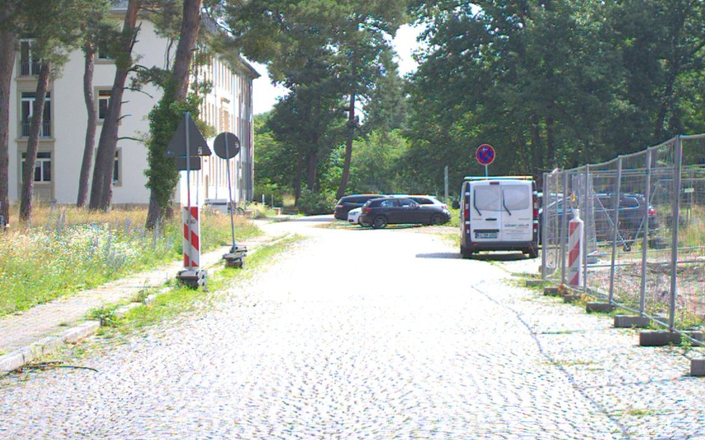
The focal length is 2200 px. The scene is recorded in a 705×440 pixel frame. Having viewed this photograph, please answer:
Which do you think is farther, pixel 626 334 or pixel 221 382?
pixel 626 334

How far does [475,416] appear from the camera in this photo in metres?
14.5

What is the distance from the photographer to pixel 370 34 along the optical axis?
220ft

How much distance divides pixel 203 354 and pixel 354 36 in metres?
47.1

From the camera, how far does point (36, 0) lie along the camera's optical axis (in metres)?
59.4

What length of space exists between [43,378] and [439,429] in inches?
231

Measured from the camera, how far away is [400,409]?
14942 millimetres

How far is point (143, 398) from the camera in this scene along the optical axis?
1612 centimetres

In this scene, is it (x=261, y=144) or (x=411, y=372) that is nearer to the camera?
(x=411, y=372)

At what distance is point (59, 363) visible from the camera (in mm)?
19954

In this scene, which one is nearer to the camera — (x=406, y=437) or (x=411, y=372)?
(x=406, y=437)

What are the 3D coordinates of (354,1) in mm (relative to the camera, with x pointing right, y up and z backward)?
(65, 6489, -65805)

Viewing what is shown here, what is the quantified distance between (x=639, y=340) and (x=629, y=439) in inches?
329

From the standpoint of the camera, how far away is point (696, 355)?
1939 cm

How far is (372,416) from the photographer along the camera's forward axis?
570 inches

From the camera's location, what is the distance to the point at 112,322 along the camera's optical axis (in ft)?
85.2

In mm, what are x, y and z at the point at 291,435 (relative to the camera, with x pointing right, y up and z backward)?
(-377, -1318, -13545)

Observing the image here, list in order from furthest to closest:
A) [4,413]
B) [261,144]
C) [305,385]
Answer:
[261,144] → [305,385] → [4,413]

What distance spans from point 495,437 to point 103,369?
6499 millimetres

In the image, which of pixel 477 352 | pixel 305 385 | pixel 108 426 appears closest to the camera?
pixel 108 426

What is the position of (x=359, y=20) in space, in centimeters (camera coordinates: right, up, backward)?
(21, 605, -6713)

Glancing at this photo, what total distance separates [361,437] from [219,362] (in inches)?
250

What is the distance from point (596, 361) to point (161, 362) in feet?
12.6
